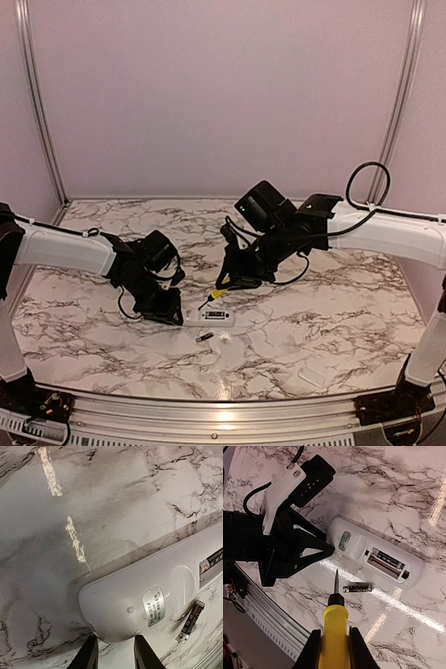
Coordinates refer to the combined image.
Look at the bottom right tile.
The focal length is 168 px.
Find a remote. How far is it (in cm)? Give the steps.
Pixel: (353, 545)
Opposite edges: (366, 566), (382, 538)
Size in the image = √((382 - 366)² + (566 - 538)²) = 32 px
Actual size ≈ 4.1 cm
Depth = focal length · actual size / size in the image = 168 · 4.1 / 32 = 21.5 cm
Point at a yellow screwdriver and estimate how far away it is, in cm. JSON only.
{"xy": [334, 623], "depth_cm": 9.9}
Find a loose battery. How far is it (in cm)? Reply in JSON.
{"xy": [357, 588], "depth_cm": 23.5}
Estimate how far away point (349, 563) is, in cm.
24.7
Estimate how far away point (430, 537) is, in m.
0.182
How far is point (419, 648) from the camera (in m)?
0.198
